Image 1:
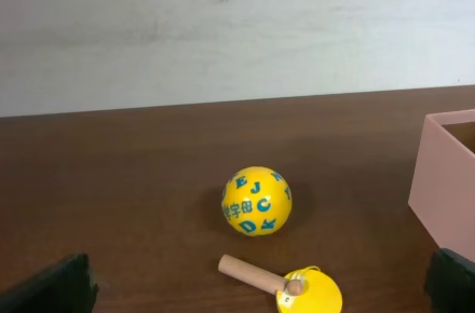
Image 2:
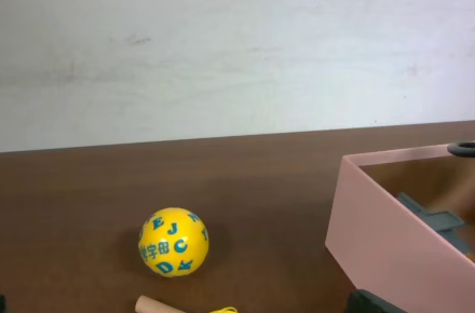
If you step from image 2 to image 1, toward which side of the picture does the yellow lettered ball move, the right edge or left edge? right edge
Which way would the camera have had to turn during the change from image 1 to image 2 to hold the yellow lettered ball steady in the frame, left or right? left
